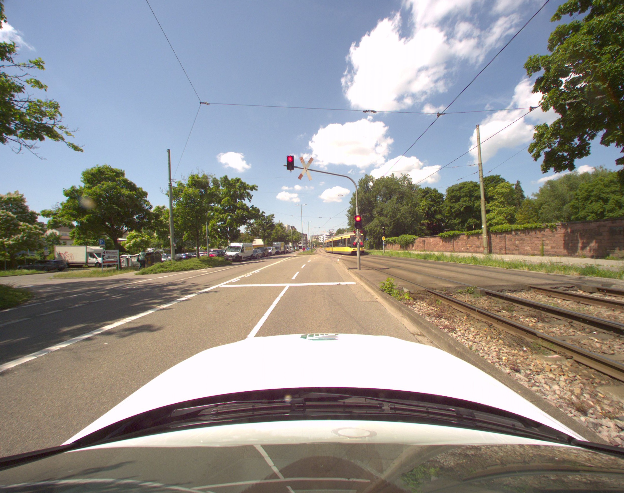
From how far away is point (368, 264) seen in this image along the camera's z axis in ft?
54.5

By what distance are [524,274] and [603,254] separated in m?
7.14

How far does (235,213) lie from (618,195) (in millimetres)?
72695

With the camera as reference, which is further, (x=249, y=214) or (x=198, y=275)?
(x=249, y=214)

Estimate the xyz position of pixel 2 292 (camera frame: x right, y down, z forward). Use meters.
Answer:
(-11.30, 1.67, 8.41)

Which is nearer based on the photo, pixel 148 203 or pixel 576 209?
pixel 148 203

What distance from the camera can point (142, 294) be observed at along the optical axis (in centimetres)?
856

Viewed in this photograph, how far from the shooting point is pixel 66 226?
18.4m

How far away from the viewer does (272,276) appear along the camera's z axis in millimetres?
12116

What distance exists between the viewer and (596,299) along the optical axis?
5.31 m

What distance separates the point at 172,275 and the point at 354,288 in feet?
45.2

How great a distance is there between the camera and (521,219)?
6314 centimetres

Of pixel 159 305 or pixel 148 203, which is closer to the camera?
pixel 159 305

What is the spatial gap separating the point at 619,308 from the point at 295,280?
9.19m

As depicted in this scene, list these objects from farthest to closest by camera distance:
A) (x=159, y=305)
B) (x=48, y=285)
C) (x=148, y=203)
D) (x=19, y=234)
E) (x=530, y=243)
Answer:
1. (x=19, y=234)
2. (x=148, y=203)
3. (x=530, y=243)
4. (x=48, y=285)
5. (x=159, y=305)

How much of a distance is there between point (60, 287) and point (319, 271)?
14.0 meters

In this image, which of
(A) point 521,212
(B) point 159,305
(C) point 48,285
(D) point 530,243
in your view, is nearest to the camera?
(B) point 159,305

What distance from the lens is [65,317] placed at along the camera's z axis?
5.69 metres

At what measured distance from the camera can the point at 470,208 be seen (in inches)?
2998

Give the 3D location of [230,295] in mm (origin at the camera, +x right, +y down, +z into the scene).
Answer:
(-2736, 1584, 7389)

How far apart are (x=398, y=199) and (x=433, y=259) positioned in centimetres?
3769

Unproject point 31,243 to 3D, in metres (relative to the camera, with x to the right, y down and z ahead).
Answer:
(-32.83, -0.22, 26.89)

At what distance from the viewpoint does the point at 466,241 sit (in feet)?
75.1
